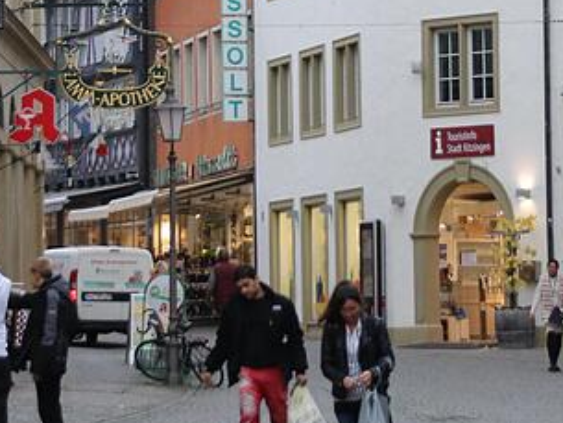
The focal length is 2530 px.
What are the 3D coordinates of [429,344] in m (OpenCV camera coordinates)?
(2.68, 2.41, 46.01)

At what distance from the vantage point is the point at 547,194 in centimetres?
4347

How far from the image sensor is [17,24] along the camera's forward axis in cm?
4886

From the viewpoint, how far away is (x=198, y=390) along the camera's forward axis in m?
32.0

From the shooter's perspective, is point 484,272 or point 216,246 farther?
point 216,246

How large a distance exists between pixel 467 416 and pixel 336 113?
2356 cm

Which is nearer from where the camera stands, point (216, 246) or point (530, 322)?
point (530, 322)

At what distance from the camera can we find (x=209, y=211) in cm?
6249

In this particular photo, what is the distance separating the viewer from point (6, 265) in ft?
165

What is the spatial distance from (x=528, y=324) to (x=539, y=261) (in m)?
1.17

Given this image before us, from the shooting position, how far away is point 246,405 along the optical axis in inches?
741

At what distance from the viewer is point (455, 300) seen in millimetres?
47769

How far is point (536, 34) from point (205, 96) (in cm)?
1849

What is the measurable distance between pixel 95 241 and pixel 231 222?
1023 cm

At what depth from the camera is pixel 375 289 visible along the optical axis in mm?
47443

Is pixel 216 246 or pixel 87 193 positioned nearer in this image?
pixel 216 246

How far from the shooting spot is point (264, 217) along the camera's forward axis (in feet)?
179

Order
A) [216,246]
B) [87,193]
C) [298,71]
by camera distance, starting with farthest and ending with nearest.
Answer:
[87,193] → [216,246] → [298,71]

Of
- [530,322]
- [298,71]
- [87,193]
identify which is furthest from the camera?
[87,193]

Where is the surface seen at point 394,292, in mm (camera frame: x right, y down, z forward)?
(2095, 1510, 47165)

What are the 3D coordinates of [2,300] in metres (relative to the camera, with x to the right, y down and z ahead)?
(-2.11, 0.67, 19.16)

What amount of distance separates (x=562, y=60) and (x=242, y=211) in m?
17.1

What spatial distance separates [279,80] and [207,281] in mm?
8175
